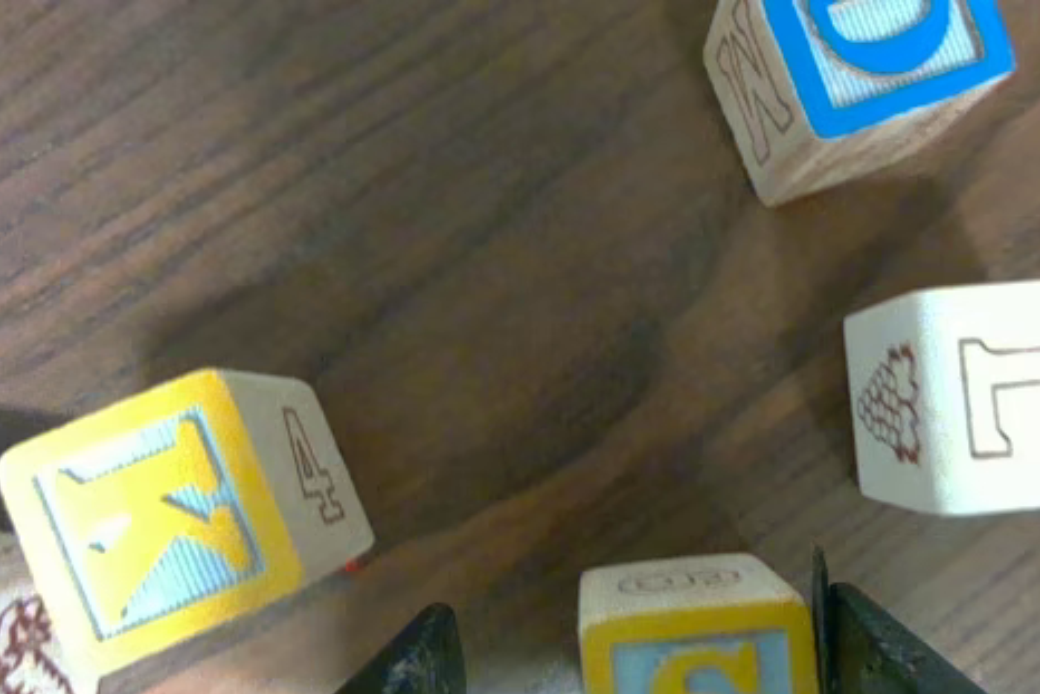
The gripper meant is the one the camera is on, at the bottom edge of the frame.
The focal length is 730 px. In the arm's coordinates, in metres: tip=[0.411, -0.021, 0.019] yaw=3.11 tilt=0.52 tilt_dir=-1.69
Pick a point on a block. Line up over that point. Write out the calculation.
Block: pixel (692, 623)
Where the gripper would land: (623, 664)
Error right in the image ~ 0.009 m
Error up in the image ~ 0.006 m
Image right, in the arm's axes = (cos(yaw), sin(yaw)) = (cos(3.11), sin(3.11)) = (-1.000, 0.032)
Image up, in the arm's axes = (-sin(yaw), cos(yaw)) = (-0.032, -1.000)
Move = error right * image right + error up * image up = 0.009 * (-1.000, 0.032) + 0.006 * (-0.032, -1.000) = (-0.009, -0.006) m
Target = tip + move = (0.411, -0.021) + (-0.009, -0.006) = (0.402, -0.027) m
Distance to move = sqrt((-0.009)**2 + (-0.006)**2) = 0.011 m
Lined up already (within 0.02 m)? 0.011 < 0.02, so yes
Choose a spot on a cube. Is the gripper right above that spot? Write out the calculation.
Cube: pixel (996, 393)
Where the gripper would land: (623, 664)
Error right in the image ~ 0.050 m
Error up in the image ~ 0.036 m
Image right, in the arm's axes = (cos(yaw), sin(yaw)) = (cos(3.11), sin(3.11)) = (-1.000, 0.032)
Image up, in the arm's axes = (-sin(yaw), cos(yaw)) = (-0.032, -1.000)
Move = error right * image right + error up * image up = 0.050 * (-1.000, 0.032) + 0.036 * (-0.032, -1.000) = (-0.051, -0.034) m
Target = tip + move = (0.411, -0.021) + (-0.051, -0.034) = (0.360, -0.055) m
Distance to move = sqrt((-0.051)**2 + (-0.034)**2) = 0.061 m
Lined up (within 0.02 m)? 0.061 >= 0.02, so no
